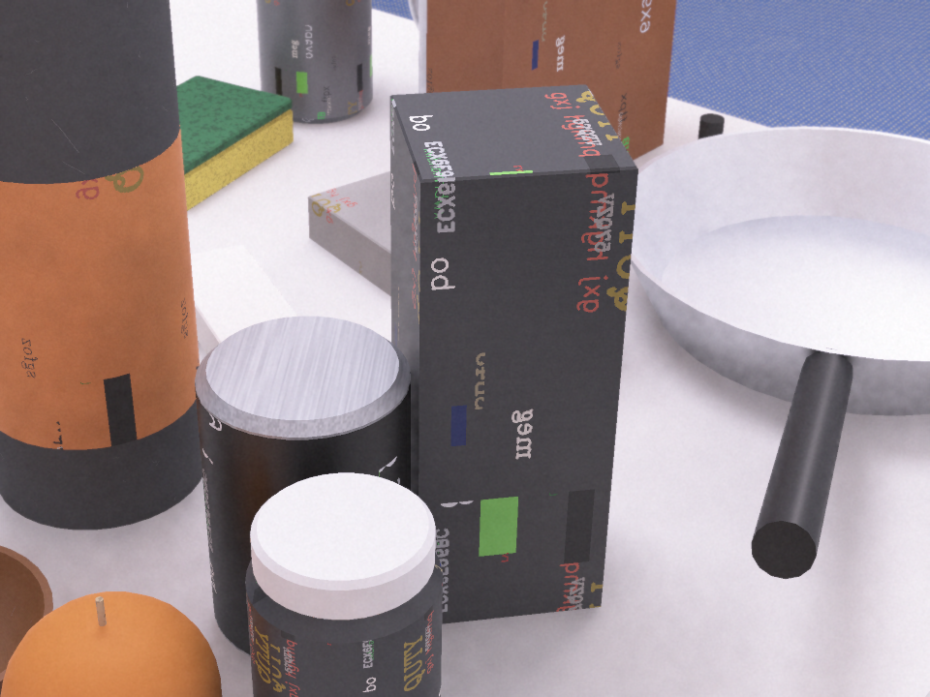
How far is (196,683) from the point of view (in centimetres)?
50.4

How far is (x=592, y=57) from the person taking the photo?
0.87 m

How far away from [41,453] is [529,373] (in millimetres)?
207

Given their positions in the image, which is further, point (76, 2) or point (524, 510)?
point (524, 510)

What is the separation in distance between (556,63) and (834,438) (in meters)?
0.31

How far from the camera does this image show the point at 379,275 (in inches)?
31.78

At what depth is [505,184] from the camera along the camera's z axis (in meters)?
0.51

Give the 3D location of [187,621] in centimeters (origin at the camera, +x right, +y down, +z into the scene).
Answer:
(-9.1, 8.9, 52.2)

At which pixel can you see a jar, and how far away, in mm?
(345, 591), 458 mm

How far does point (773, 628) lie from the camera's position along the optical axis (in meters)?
0.60

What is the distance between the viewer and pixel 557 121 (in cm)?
54.0

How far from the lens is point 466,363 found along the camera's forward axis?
1.769 feet

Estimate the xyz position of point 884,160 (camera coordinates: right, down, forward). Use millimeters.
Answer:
(230, -103, 875)

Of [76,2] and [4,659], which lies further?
[4,659]

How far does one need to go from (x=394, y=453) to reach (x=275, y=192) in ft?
1.27

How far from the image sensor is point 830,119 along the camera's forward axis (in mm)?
2572

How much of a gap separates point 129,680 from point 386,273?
34.6 cm

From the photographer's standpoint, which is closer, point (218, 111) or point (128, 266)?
point (128, 266)
